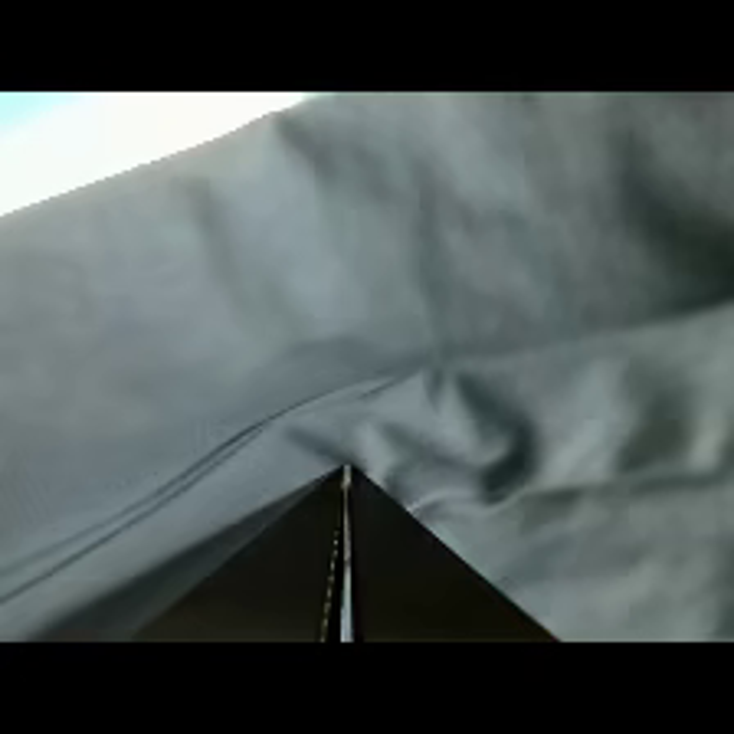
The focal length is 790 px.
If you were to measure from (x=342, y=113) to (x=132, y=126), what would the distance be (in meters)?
0.049

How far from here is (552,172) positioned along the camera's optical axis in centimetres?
21.3

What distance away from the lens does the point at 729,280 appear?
0.789 feet

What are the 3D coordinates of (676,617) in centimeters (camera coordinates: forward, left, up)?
(24.5, -10.4, -7.4)

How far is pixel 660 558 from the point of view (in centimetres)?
24.1

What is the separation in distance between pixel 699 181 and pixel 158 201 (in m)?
0.162

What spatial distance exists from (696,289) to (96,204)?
0.175 m

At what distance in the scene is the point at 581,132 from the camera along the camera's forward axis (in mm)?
217

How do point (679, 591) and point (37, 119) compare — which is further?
point (679, 591)

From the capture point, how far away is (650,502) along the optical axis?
0.238 m

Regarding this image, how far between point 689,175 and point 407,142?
0.096 metres

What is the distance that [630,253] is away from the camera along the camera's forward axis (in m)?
0.227

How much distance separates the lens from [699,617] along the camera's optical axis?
0.821 ft

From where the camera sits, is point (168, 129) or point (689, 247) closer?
point (168, 129)

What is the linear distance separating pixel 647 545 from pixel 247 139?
0.167m

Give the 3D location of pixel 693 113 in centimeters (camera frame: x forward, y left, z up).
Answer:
(23.4, -10.4, 8.0)

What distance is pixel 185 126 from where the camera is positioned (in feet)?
0.539

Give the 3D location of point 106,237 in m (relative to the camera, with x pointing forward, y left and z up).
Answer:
(0.160, 0.048, 0.029)

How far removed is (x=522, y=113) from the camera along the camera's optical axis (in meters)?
0.208

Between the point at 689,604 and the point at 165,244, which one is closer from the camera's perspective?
the point at 165,244

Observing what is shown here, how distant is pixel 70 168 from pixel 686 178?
0.573 ft
